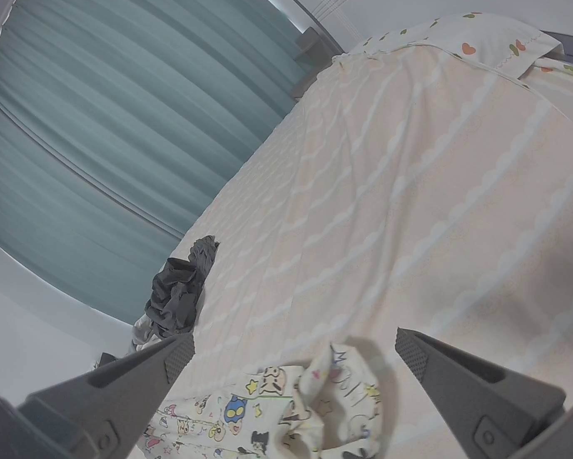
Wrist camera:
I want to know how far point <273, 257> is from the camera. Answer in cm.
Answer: 44.6 centimetres.
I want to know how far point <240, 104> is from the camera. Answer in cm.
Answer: 129.4 centimetres.
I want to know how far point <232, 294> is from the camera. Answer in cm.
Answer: 50.2 centimetres.
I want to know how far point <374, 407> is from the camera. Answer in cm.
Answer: 15.6 centimetres.
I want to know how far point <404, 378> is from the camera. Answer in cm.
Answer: 16.7 centimetres.
